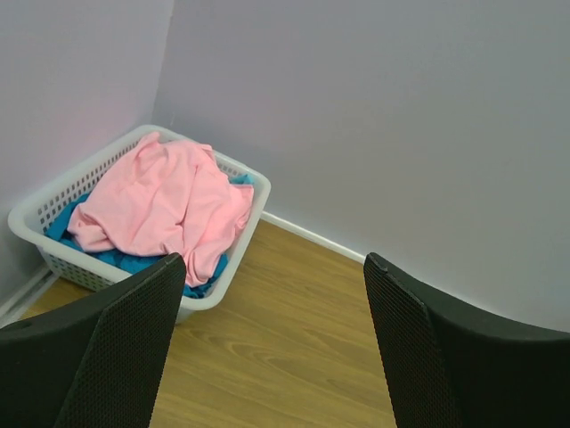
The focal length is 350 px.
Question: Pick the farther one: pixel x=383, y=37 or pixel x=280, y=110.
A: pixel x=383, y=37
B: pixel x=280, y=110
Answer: B

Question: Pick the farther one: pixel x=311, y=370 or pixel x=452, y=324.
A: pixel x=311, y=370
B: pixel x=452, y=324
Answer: A

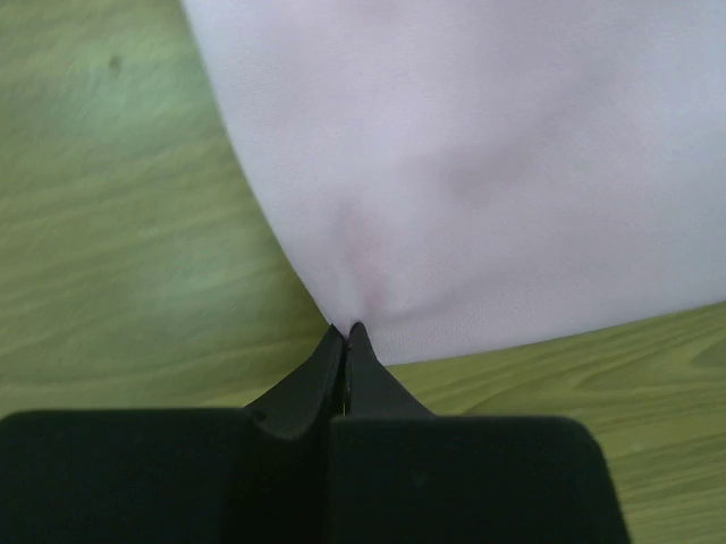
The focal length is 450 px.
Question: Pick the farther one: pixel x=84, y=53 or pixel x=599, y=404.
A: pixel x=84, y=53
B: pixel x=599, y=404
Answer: B

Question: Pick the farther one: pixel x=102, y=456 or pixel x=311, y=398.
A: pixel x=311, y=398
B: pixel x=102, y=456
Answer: A

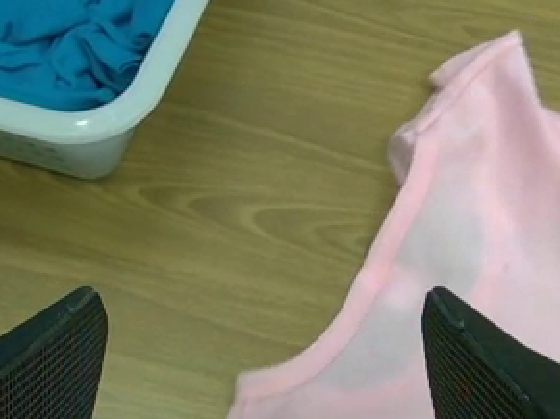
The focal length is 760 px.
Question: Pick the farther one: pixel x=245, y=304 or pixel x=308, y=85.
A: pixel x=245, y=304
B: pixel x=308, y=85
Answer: B

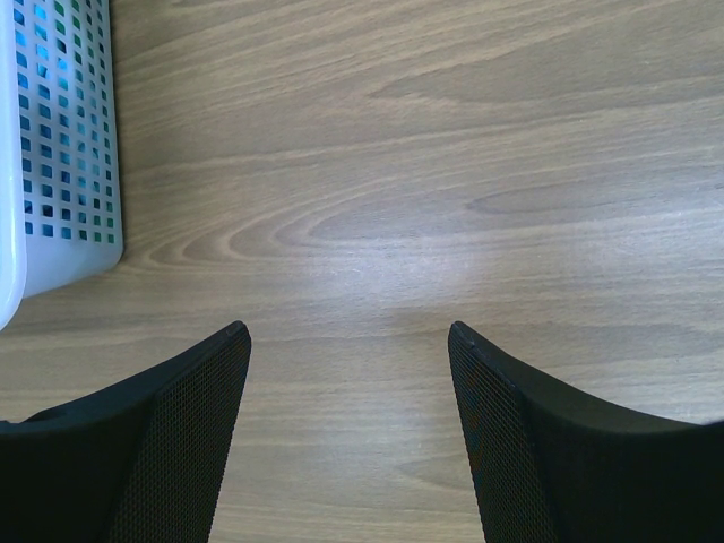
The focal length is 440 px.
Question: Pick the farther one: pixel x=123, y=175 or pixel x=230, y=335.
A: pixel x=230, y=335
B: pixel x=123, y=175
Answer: B

